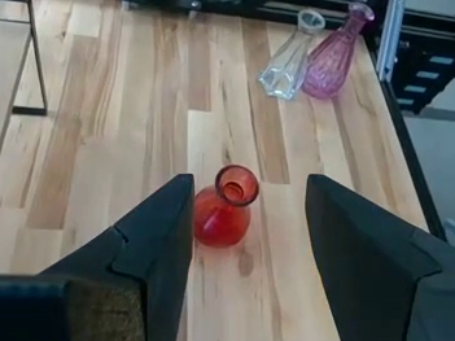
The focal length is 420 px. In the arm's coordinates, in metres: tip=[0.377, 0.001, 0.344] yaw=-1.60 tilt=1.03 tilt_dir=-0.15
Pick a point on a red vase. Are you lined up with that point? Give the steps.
Red vase: pixel (227, 209)
Going straight down, the gripper lands: below the image
Gap right in the image ≈ 0.052 m
Gap up in the image ≈ 0.138 m
Image right, in the arm's axes = (cos(yaw), sin(yaw)) = (cos(-1.60), sin(-1.60)) = (-0.029, -1.000)
Image up, in the arm's axes = (-sin(yaw), cos(yaw)) = (1.000, -0.029)
Move = gap right × image right + gap up × image up = 0.052 × (-0.029, -1.000) + 0.138 × (1.000, -0.029) = (0.136, -0.056) m
New position = tip + move = (0.377, 0.001) + (0.136, -0.056) = (0.513, -0.055) m
Length of the move = √(0.136² + (-0.056)²) = 0.147 m
Lined up (within 0.02 m)? 0.147 ≥ 0.02, so no
